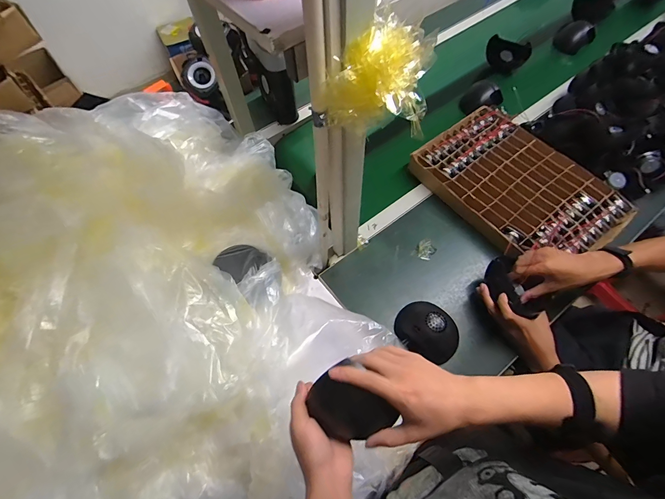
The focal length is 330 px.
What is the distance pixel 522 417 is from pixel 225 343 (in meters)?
0.373

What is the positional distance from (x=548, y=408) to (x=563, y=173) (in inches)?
26.99

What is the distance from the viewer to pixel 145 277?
1.549 feet

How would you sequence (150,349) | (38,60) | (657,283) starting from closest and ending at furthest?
(150,349) < (657,283) < (38,60)

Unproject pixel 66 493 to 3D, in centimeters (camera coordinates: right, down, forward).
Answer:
(-33.3, 30.6, 40.8)

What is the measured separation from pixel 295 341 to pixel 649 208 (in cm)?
97.9

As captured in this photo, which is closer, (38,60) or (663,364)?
(663,364)

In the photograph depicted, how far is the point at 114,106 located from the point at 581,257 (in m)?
1.121

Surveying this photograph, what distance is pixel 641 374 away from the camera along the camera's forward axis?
356 mm

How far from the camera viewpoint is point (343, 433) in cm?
38.2

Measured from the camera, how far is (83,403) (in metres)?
0.396

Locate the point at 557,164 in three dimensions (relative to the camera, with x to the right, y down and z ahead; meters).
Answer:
(0.570, -0.216, 0.826)

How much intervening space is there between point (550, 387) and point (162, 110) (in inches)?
36.44

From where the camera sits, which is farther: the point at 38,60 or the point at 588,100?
the point at 38,60

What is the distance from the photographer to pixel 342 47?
1.132ft

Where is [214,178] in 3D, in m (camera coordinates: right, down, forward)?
(-0.294, -0.177, 0.813)

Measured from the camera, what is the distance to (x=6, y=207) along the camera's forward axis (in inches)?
19.84

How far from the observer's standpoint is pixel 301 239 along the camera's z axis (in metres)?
0.750

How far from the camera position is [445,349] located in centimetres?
64.0

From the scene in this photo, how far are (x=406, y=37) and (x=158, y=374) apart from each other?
48.6cm

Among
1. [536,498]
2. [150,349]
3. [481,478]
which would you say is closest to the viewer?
[536,498]

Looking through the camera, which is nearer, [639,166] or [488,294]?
[488,294]

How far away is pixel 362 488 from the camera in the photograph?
0.560 m
